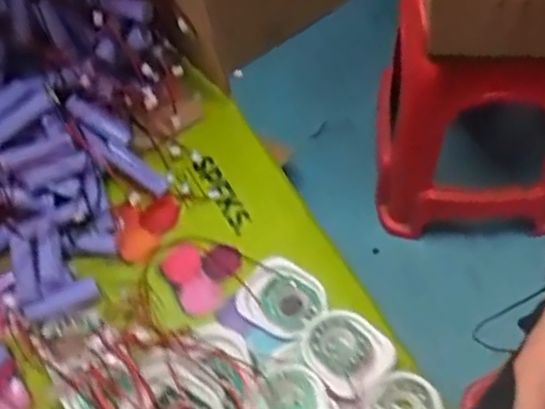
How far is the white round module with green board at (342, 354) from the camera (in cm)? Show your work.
Edge pixels: (315, 317), (374, 383)
Real span ≈ 5.5 cm
Span in pixels = sqrt((374 - 315)^2 + (383 - 317)^2) = 89 px
Focal length ≈ 690 px
Depth = focal length * real span / span in pixels = 690 * 5.5 / 89 = 42.6 cm
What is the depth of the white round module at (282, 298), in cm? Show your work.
Edge pixels: (260, 262), (326, 310)
Real span ≈ 5.4 cm
Span in pixels = sqrt((326 - 260)^2 + (310 - 262)^2) = 82 px
Depth = focal length * real span / span in pixels = 690 * 5.4 / 82 = 45.4 cm
